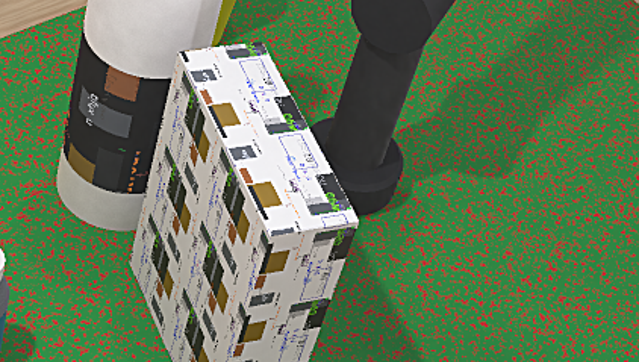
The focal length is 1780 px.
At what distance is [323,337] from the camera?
4.173 feet

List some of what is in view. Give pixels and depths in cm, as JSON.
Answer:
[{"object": "box", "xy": [238, 238], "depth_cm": 108.4}]

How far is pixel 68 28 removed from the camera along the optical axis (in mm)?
1432

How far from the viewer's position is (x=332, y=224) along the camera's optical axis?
1057 millimetres

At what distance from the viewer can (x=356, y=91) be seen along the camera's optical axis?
1.294 metres

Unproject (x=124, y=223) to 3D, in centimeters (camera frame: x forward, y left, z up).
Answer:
(129.2, 14.1, -3.1)

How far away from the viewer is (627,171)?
1.466 meters

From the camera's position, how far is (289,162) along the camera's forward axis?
3.555ft

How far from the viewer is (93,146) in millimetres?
1243

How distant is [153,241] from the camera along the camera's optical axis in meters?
1.223

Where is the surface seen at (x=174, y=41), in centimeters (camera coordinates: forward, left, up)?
(116.7, 9.5, 9.1)

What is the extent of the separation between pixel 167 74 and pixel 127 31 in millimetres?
45

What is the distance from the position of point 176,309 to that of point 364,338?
0.501ft

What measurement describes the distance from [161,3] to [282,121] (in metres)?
0.115
